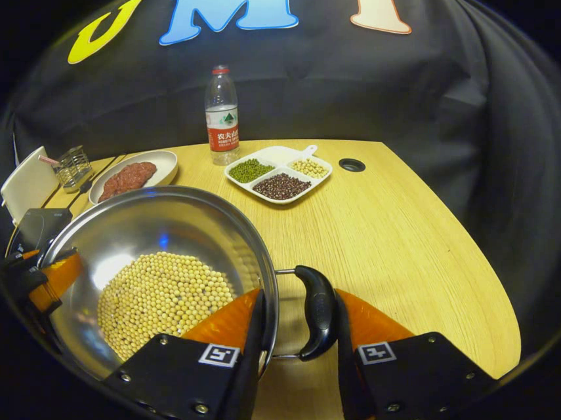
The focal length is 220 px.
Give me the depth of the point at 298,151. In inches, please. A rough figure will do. 18
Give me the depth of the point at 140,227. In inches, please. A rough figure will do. 9
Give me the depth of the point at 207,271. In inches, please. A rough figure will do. 8
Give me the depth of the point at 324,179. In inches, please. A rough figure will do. 14
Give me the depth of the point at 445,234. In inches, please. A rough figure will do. 9
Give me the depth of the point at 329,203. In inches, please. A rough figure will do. 12
